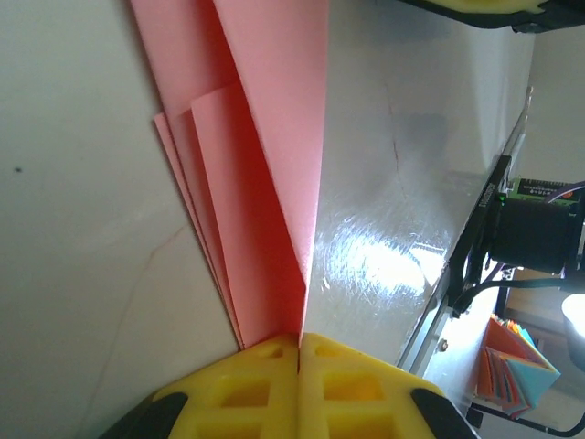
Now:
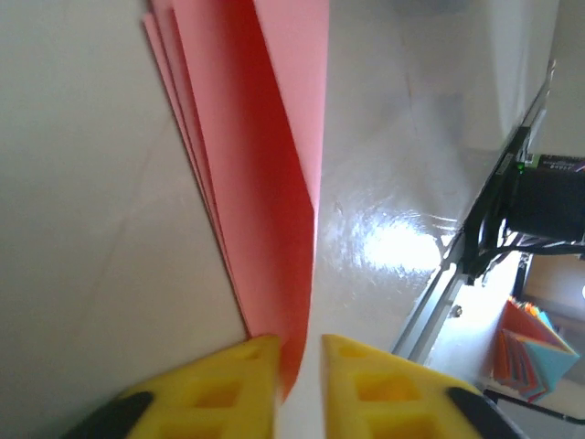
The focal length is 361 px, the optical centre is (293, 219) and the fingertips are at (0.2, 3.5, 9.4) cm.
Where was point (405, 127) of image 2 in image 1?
[393, 190]
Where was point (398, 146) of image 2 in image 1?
[386, 209]
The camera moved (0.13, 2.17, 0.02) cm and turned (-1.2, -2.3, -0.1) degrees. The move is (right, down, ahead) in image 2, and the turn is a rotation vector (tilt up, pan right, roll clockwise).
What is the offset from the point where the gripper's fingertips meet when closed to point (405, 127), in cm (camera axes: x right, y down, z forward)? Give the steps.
Same point in image 1: (393, 190)
Lens distortion: small
Without the rotation = (393, 190) rotated by (1.2, 2.3, 0.1) degrees = (409, 182)
Parallax in y = 182 - 127 = 55 px
Pixels from centre = 182 - 219 = -37 px
Depth = (focal length * move down - pixels from centre * move ahead) / parallax = (361 * 2.17 - (-37) * 0.02) / 55 = (783.37 - (-0.74)) / 55 = 784.11 / 55 = 14.3 cm
Right of the camera = (x - centre x) * depth / focal length = (405 - 293) * 14.3 / 361 = 4.4 cm
Down from the camera = (y - centre y) * depth / focal length = (127 - 219) * 14.3 / 361 = -3.6 cm
Offset = (right, down, depth) - fingertips = (4.4, -3.6, 14.3) - (0.2, 3.5, 9.4) = (4.2, -7.1, 4.9) cm
If I closed now, would that point be between the fingertips? no
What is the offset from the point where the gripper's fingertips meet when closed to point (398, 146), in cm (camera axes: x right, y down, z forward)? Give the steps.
Same point in image 1: (386, 209)
Lens distortion: small
Without the rotation = (386, 209) rotated by (1.2, 2.3, 0.1) degrees = (402, 201)
Parallax in y = 201 - 146 = 55 px
Pixels from centre = 201 - 219 = -18 px
Depth = (focal length * move down - pixels from centre * move ahead) / parallax = (361 * 2.17 - (-18) * 0.02) / 55 = (783.37 - (-0.36)) / 55 = 783.73 / 55 = 14.2 cm
Right of the camera = (x - centre x) * depth / focal length = (398 - 293) * 14.2 / 361 = 4.1 cm
Down from the camera = (y - centre y) * depth / focal length = (146 - 219) * 14.2 / 361 = -2.9 cm
Offset = (right, down, depth) - fingertips = (4.1, -2.9, 14.2) - (0.2, 3.5, 9.4) = (3.9, -6.4, 4.8) cm
If I closed now, would that point be between the fingertips? no
